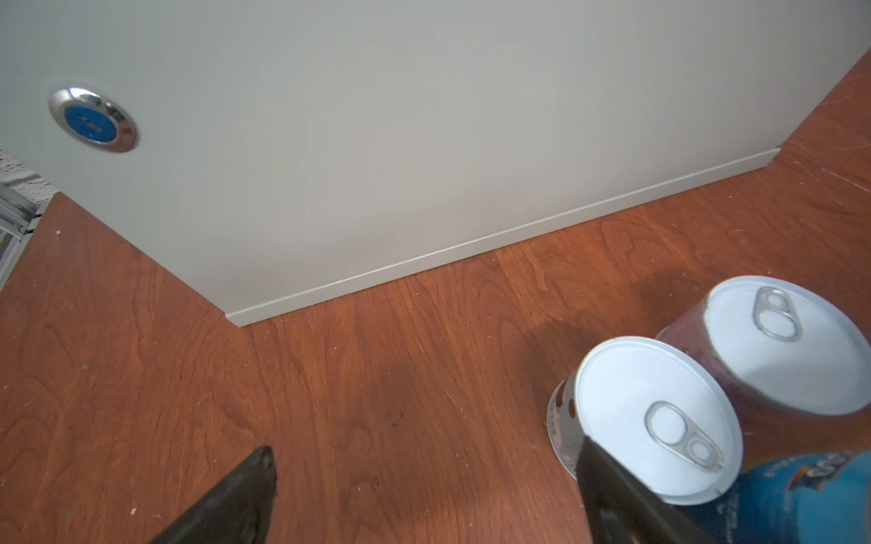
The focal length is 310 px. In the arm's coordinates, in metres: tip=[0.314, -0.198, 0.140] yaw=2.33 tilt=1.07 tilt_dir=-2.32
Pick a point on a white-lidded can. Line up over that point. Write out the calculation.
White-lidded can: pixel (639, 399)
Spot straight below the gripper: (443, 485)
Offset right in the image ≈ 0.107 m
Offset up in the image ≈ 0.031 m
Image right, in the arm's axes = (cos(yaw), sin(yaw)) = (cos(2.33), sin(2.33)) = (-0.688, 0.725)
Image up, in the arm's axes = (-sin(yaw), cos(yaw)) = (-0.725, -0.688)
Move = offset right × image right + offset up × image up = 0.107 × (-0.688, 0.725) + 0.031 × (-0.725, -0.688) = (-0.096, 0.056) m
Target = tip + move = (0.314, -0.198) + (-0.096, 0.056) = (0.218, -0.142) m
Distance to move = √((-0.096)² + 0.056²) = 0.111 m
Lined up already (within 0.02 m)? 0.111 ≥ 0.02, so no
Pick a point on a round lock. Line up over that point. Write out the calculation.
Round lock: pixel (86, 114)
Spot straight below the gripper: (443, 485)
Offset right in the image ≈ -0.141 m
Offset up in the image ≈ 0.120 m
Image right, in the arm's axes = (cos(yaw), sin(yaw)) = (cos(2.33), sin(2.33)) = (-0.688, 0.725)
Image up, in the arm's axes = (-sin(yaw), cos(yaw)) = (-0.725, -0.688)
Move = offset right × image right + offset up × image up = -0.141 × (-0.688, 0.725) + 0.120 × (-0.725, -0.688) = (0.010, -0.185) m
Target = tip + move = (0.314, -0.198) + (0.010, -0.185) = (0.324, -0.383) m
Distance to move = √(0.010² + (-0.185)²) = 0.185 m
Lined up already (within 0.02 m)? 0.185 ≥ 0.02, so no
